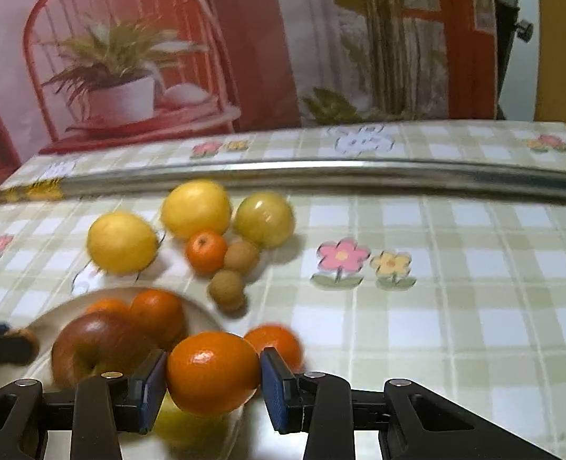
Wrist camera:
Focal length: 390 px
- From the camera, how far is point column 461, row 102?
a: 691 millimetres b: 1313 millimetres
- a: 691 millimetres
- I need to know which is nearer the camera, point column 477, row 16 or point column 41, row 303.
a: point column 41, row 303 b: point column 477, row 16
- a: point column 41, row 303
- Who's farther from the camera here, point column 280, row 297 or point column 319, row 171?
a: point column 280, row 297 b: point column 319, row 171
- b: point column 319, row 171
